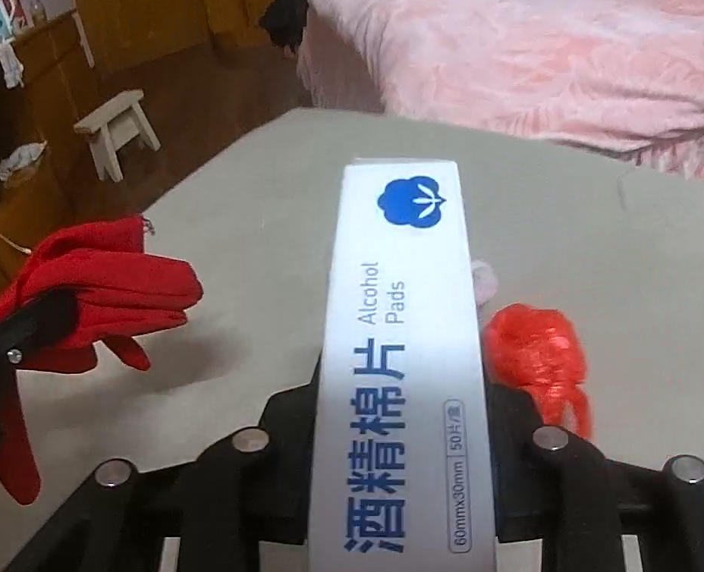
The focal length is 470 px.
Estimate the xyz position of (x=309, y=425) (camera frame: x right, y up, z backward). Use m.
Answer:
(-0.008, -0.027, -0.087)

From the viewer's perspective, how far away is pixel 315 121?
1.665 feet

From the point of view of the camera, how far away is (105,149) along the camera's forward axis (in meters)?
1.564

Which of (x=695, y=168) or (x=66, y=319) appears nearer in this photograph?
(x=66, y=319)

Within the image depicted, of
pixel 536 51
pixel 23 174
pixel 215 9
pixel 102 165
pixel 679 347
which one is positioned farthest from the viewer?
pixel 215 9

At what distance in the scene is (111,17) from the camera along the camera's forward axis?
2788mm

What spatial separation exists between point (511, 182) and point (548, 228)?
2.56 inches

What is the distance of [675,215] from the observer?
0.980ft

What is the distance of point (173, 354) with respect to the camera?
295 mm

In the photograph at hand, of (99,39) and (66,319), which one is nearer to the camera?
(66,319)

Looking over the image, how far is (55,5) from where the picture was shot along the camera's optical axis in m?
2.412

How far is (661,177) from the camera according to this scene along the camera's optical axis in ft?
1.089

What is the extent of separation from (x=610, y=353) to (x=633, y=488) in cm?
19.6

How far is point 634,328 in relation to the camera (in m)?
0.241

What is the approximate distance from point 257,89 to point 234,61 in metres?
0.679

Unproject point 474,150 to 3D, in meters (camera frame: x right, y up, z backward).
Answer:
(0.112, 0.123, -0.405)

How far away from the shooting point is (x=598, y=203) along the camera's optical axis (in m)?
0.325

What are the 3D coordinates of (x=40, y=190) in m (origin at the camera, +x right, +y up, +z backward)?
(-1.052, 0.279, -1.284)

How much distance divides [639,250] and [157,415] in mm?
336

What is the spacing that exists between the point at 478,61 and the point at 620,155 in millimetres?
240

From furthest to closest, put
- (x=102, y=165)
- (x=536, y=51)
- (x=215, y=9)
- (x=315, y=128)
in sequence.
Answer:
(x=215, y=9)
(x=102, y=165)
(x=536, y=51)
(x=315, y=128)

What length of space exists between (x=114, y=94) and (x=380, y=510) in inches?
132.74
